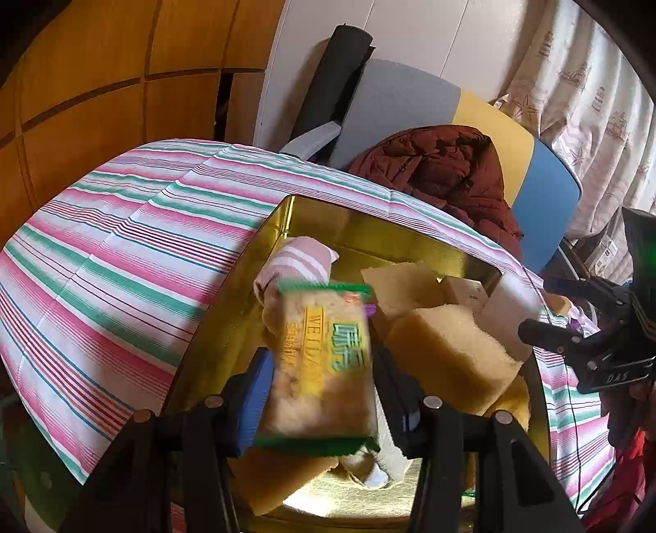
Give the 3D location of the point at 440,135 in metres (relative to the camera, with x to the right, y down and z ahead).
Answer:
(0.406, -0.515, 0.679)

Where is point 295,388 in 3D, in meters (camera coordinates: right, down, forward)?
(-0.012, 0.044, 0.102)

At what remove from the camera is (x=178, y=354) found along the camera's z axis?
162mm

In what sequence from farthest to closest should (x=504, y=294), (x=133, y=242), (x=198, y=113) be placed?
1. (x=198, y=113)
2. (x=133, y=242)
3. (x=504, y=294)

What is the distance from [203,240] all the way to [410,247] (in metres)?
0.229

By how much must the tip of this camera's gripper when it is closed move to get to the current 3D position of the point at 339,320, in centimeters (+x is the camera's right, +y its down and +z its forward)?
(0.9, -1.6, 0.4)

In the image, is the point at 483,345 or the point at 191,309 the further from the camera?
the point at 191,309

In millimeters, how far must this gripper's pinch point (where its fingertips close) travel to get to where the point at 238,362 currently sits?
76

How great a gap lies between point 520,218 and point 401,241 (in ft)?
3.095

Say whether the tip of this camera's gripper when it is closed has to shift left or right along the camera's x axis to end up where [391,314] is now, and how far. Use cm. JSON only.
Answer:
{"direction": "right", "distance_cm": 5.1}

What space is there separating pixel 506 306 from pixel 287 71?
134.1cm

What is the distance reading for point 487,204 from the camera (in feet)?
2.214

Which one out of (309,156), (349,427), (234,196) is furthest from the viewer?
(309,156)

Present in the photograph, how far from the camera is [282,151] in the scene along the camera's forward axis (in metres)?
0.527

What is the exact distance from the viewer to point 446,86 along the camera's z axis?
0.641 m

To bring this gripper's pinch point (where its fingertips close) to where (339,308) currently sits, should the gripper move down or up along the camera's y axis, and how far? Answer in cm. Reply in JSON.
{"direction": "up", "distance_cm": 2.2}

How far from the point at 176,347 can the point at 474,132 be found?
39.39 inches

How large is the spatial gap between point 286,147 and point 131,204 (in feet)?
1.303

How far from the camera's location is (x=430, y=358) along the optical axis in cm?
12.8

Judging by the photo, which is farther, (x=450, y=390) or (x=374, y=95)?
(x=374, y=95)

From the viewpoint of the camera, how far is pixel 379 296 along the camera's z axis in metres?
0.188

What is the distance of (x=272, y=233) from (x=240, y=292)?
2.83 inches

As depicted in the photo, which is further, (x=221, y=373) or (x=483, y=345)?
(x=221, y=373)

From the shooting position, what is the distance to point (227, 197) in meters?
0.311

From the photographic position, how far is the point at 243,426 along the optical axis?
68 millimetres

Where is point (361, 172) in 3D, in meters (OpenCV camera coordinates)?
(0.128, -0.373, 0.758)

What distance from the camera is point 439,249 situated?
0.265 m
